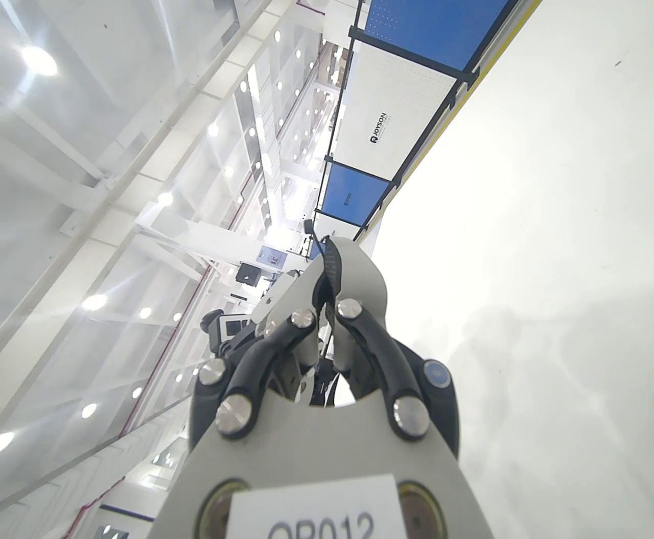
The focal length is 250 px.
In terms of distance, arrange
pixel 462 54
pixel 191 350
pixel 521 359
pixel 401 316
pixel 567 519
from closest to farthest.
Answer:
pixel 567 519
pixel 521 359
pixel 401 316
pixel 462 54
pixel 191 350

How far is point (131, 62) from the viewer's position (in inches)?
170.04

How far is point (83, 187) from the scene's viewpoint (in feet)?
13.97

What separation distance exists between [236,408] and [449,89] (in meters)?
2.71

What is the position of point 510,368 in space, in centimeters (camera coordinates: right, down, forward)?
(12.7, 7.8, 16.3)

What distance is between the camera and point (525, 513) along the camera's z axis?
0.407 feet

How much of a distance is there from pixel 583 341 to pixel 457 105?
2554mm

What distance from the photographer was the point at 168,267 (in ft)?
20.33

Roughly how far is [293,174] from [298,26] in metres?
4.52

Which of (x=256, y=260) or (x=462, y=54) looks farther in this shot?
(x=256, y=260)

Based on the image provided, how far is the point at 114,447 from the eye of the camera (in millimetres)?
5262

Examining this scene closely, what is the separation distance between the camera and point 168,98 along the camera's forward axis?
206.66 inches

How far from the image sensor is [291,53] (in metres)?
7.33

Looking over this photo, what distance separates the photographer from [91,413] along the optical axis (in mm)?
4952

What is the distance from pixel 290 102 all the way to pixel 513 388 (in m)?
9.41

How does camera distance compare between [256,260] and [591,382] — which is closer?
[591,382]

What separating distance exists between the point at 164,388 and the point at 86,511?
261.0cm

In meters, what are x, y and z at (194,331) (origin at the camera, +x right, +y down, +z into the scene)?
(-4.286, 2.295, 7.164)

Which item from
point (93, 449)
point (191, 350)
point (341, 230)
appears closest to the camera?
point (341, 230)

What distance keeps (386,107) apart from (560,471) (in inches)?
108.06

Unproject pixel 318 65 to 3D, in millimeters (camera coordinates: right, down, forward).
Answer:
(-413, -6605, 7780)

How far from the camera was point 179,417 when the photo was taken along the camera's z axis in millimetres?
7124
